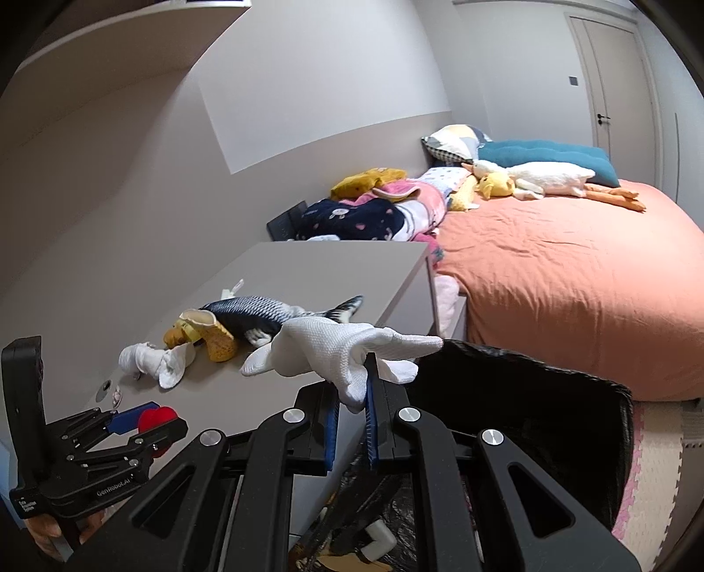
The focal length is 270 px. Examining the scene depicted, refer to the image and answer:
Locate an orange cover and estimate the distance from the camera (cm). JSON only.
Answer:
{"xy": [572, 273], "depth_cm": 66.7}

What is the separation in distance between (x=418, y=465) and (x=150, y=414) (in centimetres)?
22.5

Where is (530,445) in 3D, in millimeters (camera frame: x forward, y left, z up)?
(346, -313, -263)

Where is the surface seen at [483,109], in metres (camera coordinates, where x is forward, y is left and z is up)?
(2.006, -1.319, 1.876)

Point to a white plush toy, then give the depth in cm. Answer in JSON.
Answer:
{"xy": [335, 348], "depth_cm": 10.3}

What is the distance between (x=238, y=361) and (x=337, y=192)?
72.0 centimetres

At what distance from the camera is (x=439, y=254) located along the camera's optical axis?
0.823 m

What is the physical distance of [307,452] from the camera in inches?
2.69

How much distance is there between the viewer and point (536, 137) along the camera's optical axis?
6.139 feet

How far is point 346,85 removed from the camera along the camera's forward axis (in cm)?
92.3

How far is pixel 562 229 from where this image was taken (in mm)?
850

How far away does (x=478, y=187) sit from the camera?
134.4cm

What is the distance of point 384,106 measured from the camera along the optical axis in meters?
1.181

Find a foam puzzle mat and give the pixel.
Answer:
(651, 475)

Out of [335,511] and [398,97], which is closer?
[335,511]

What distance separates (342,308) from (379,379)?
25.8 centimetres

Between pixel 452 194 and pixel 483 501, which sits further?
pixel 452 194

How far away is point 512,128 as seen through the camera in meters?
1.963

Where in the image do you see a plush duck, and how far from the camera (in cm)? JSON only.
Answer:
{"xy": [528, 181], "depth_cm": 116.9}

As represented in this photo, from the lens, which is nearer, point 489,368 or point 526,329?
point 489,368

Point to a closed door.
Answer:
(616,88)

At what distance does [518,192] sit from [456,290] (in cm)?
86.5

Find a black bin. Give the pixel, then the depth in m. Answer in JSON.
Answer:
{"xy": [528, 396], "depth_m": 0.302}
